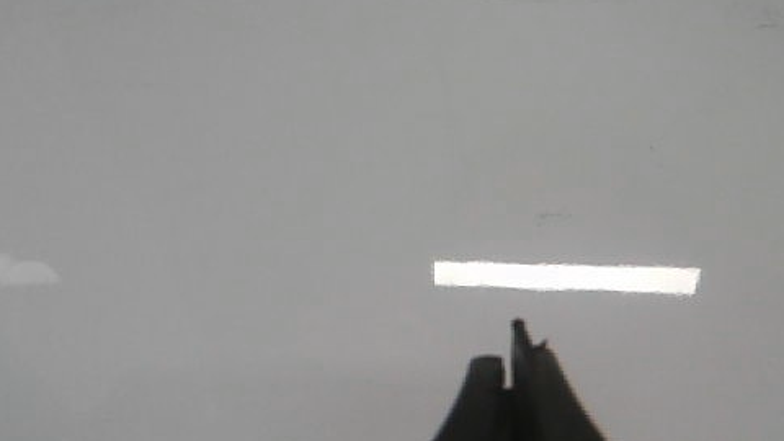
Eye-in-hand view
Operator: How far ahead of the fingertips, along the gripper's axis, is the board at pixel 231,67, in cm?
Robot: Close to 25.4 cm.
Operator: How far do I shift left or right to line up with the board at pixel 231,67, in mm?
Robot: Approximately 124 mm left.
